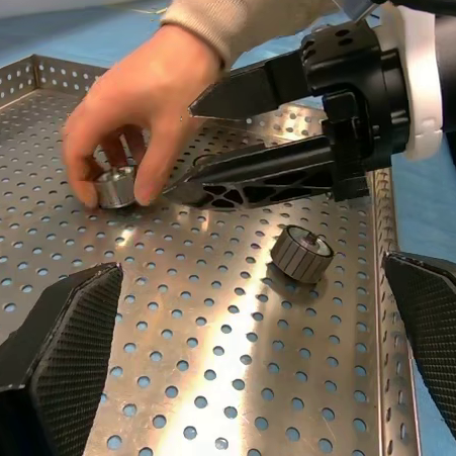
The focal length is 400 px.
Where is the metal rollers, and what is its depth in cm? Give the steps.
Position in the image: (116, 188)
Edges: (97, 191), (133, 185)
Size in pixels = sqrt((133 - 97)^2 + (191 - 185)^2) = 36 px
Real size ≈ 2.5 cm
Distance = focal length * real size / size in pixels = 400 * 2.5 / 36 = 27.8 cm
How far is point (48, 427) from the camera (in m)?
0.06
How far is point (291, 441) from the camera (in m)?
0.18
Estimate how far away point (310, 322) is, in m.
0.23
